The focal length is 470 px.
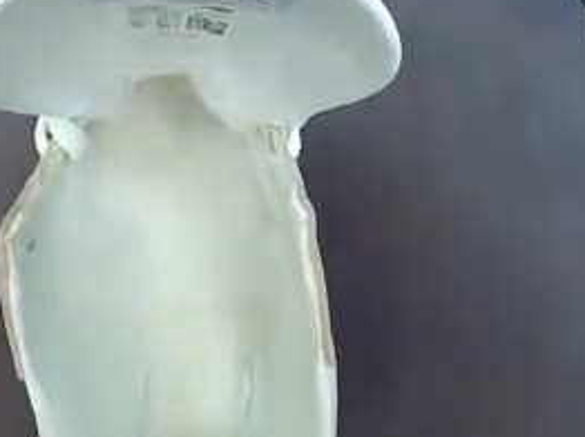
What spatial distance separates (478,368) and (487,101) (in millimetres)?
182

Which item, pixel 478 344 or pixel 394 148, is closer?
pixel 478 344

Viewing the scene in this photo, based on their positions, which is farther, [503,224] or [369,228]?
[503,224]

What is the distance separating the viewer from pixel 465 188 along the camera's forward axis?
0.893 ft

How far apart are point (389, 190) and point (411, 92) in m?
0.077

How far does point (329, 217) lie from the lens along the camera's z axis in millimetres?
242

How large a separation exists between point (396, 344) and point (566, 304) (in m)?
0.132

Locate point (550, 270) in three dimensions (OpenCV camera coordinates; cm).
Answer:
(16.5, 2.2, 27.1)

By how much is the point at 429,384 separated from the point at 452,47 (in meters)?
0.235

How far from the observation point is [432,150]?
275mm

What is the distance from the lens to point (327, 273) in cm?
23.0

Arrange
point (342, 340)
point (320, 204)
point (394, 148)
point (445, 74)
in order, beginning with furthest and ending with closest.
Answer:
point (445, 74) → point (394, 148) → point (320, 204) → point (342, 340)

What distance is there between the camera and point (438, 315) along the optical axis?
238 millimetres

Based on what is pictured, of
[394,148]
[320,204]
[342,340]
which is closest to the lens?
[342,340]

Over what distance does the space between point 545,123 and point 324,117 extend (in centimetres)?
18.1

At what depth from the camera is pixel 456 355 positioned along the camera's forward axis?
0.765 feet

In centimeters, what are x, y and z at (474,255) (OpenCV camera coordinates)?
(10.4, 1.6, 25.7)

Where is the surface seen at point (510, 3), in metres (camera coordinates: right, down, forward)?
(0.198, -0.210, 0.370)

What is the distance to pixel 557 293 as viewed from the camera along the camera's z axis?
0.876 ft

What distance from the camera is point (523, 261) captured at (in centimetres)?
26.7

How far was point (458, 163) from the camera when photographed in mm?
277

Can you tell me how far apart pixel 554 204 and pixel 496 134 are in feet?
0.198

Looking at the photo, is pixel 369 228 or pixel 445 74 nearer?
pixel 369 228
